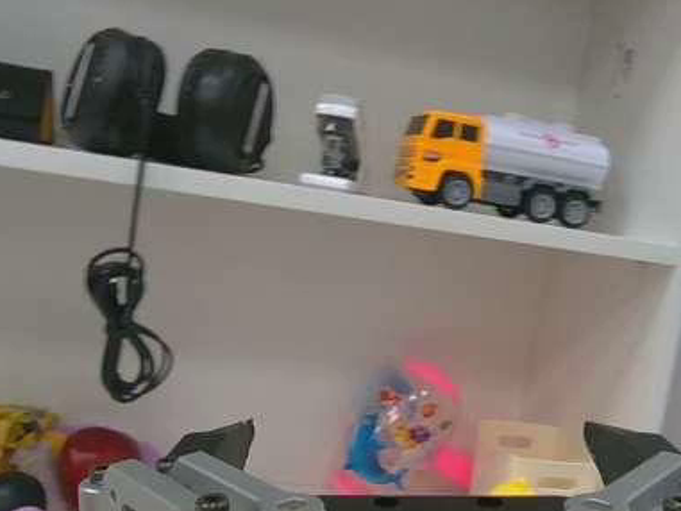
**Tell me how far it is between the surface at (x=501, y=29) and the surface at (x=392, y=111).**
Roughly 162 millimeters.

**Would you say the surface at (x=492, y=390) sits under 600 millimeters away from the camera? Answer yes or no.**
no

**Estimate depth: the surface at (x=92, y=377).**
The camera is 771 millimeters from the surface at (x=92, y=377).

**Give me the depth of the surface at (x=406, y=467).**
The surface at (x=406, y=467) sits about 732 millimeters away.

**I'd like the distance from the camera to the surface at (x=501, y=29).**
That's 806 millimeters.

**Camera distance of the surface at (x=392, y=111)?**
Maybe 797 millimeters.

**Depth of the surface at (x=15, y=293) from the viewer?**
The camera is 748 millimeters from the surface at (x=15, y=293).

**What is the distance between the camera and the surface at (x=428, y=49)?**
About 794 millimeters.

